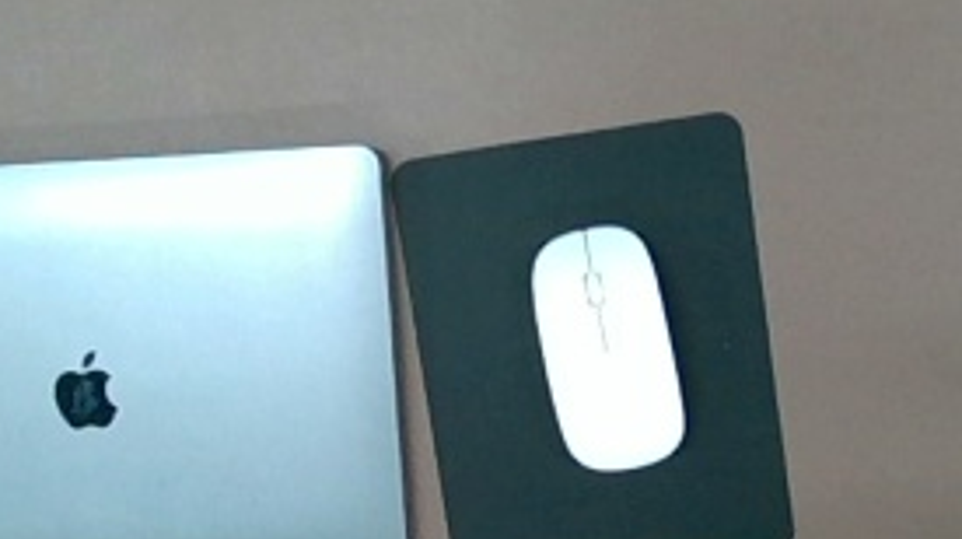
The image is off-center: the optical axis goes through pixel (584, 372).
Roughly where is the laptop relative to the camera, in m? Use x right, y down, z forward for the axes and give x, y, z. (-0.246, 0.005, 0.648)
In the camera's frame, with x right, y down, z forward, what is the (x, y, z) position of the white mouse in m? (0.007, -0.027, 0.619)
